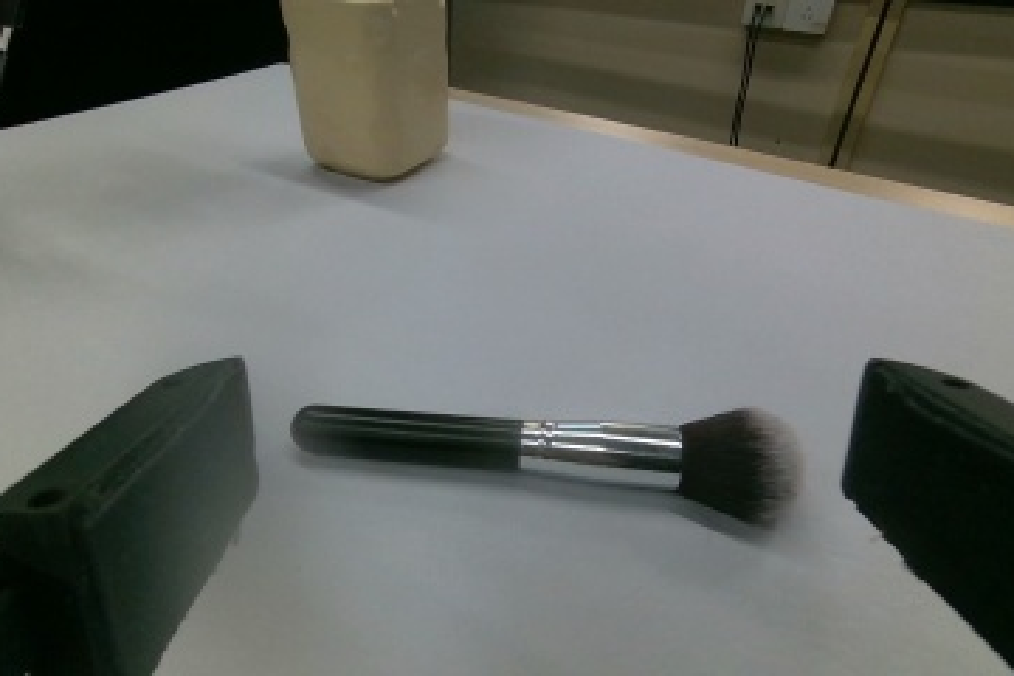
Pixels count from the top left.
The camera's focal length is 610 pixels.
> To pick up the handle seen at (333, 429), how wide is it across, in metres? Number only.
0.016
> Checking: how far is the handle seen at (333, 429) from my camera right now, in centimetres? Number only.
20.6
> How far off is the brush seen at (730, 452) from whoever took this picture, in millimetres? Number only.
185
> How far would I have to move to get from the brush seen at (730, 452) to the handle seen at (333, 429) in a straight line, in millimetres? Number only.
127
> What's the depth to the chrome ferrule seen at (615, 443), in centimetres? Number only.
19.6
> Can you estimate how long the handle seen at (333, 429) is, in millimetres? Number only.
78
